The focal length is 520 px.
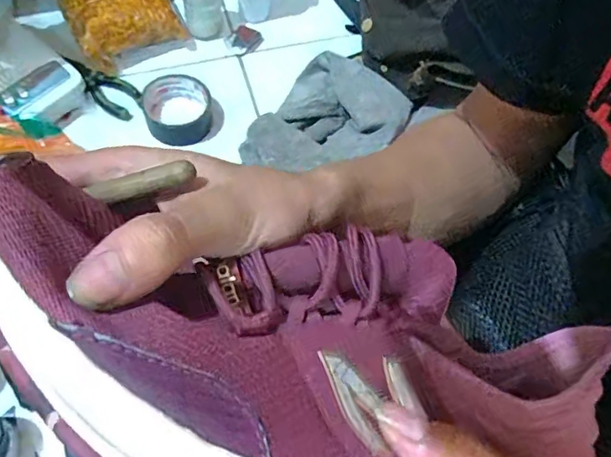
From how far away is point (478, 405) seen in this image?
0.667ft

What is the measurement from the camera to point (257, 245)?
0.190 metres

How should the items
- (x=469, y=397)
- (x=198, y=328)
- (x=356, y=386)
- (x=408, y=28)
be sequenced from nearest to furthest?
1. (x=198, y=328)
2. (x=356, y=386)
3. (x=469, y=397)
4. (x=408, y=28)

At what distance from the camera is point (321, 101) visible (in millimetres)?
634

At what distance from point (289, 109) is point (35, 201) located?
52.7 centimetres

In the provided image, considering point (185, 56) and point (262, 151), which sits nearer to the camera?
point (262, 151)

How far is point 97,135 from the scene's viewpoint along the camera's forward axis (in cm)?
63.1

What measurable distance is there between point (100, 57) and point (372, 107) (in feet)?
1.161

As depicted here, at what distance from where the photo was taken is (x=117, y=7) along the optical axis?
645 mm

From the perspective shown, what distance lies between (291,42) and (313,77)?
11.1 centimetres

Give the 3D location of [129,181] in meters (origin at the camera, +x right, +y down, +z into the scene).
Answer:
(-0.065, -0.018, 0.188)

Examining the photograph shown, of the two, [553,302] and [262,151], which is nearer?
[553,302]

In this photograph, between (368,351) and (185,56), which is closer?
(368,351)

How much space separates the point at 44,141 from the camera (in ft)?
1.806

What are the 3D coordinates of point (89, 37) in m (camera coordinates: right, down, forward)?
(-0.269, -0.238, 0.626)

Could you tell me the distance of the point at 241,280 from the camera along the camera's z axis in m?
0.184

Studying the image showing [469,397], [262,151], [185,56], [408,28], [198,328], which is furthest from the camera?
[185,56]

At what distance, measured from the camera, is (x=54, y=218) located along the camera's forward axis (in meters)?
0.150

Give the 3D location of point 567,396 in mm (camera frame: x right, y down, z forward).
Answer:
(100, 64, 208)

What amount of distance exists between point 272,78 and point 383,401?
25.07 inches

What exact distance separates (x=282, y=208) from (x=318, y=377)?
0.064 metres

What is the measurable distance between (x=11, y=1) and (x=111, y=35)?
0.636ft

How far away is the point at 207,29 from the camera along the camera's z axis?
2.337ft
